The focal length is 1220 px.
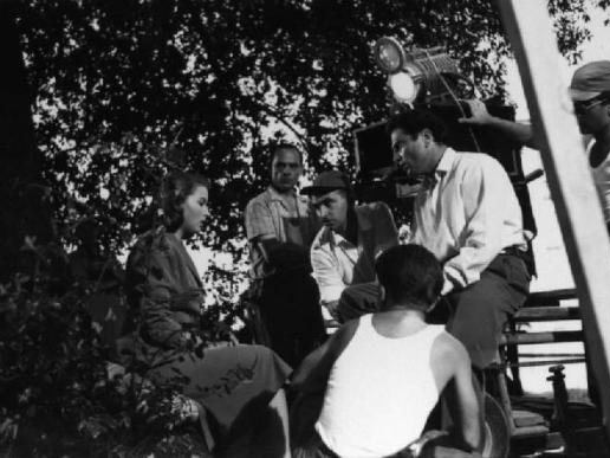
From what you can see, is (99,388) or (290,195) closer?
(99,388)

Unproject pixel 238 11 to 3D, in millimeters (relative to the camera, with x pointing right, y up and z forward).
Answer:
(-603, 1965, 10977)

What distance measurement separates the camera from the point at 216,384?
4.46 m

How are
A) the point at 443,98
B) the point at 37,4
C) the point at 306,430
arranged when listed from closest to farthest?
the point at 306,430
the point at 443,98
the point at 37,4

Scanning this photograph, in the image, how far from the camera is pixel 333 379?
379cm

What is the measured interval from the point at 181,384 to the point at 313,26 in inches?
268

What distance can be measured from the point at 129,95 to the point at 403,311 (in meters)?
7.46

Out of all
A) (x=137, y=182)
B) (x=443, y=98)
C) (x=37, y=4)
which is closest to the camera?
(x=443, y=98)

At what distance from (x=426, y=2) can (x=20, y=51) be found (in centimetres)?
514

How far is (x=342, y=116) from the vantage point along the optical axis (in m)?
11.2

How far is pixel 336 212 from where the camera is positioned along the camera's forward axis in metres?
5.89

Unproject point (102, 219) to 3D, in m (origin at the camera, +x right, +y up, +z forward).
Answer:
(-0.73, 0.03, 4.34)

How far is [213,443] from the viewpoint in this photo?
14.6 feet

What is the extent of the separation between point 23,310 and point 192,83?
7.32 m

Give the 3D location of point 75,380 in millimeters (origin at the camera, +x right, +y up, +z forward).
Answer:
(-777, -511, 4099)

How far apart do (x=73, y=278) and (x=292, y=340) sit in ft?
7.18

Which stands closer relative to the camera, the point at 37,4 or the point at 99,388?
the point at 99,388

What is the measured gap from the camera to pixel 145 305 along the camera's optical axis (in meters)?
4.30

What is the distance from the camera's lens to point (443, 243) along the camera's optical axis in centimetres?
490

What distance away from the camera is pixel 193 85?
1116 centimetres

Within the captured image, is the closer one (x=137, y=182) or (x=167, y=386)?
(x=167, y=386)

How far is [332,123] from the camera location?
37.1 ft

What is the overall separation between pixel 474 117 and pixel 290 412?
1717 millimetres
